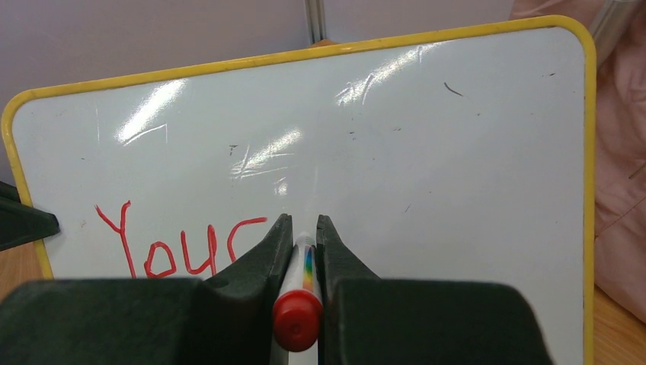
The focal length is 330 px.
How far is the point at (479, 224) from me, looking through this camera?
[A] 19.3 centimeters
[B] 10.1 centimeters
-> [A] 19.3 centimeters
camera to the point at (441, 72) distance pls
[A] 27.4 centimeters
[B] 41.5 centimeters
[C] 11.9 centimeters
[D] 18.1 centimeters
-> [D] 18.1 centimeters
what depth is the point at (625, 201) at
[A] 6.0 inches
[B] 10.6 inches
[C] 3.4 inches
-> [B] 10.6 inches
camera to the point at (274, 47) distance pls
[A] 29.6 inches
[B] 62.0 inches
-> [A] 29.6 inches
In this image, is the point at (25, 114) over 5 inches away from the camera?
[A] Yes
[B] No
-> [A] Yes
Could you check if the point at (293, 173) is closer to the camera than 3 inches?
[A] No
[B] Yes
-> [A] No
